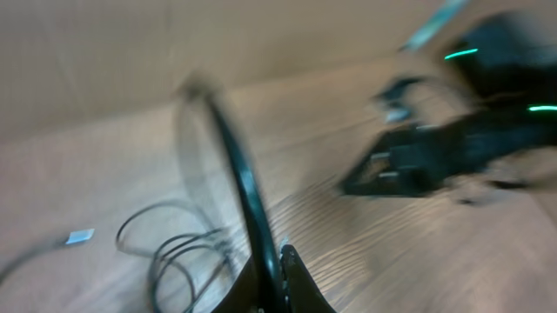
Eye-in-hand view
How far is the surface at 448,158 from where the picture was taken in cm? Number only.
27.4
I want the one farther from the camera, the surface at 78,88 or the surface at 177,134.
surface at 177,134
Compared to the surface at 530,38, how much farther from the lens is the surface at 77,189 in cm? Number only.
18.0
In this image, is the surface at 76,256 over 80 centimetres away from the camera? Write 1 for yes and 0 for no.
0
